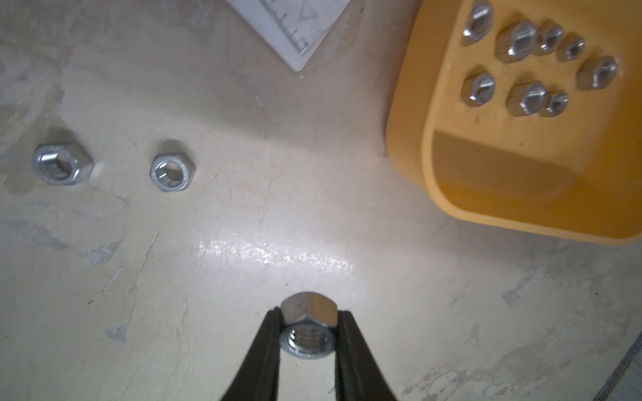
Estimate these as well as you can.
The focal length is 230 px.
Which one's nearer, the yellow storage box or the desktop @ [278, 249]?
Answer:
yellow storage box
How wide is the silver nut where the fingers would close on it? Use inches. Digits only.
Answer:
0.8
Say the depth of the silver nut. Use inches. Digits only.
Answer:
3.2
